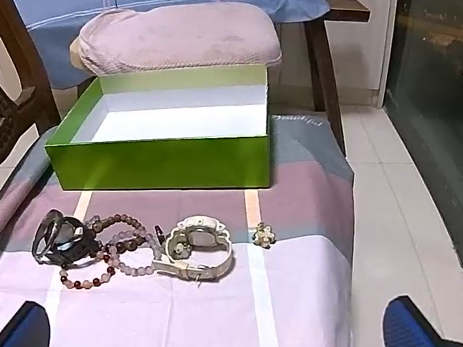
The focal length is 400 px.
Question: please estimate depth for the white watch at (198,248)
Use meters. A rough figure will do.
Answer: That's 0.41 meters.

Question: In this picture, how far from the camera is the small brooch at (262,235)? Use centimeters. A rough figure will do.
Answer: Somewhere near 40 centimeters.

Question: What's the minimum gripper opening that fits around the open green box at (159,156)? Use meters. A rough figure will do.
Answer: That'd be about 0.30 meters.

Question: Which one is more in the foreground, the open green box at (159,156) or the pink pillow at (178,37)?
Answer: Looks like the open green box.

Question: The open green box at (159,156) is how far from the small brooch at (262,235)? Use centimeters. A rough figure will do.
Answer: About 15 centimeters apart.

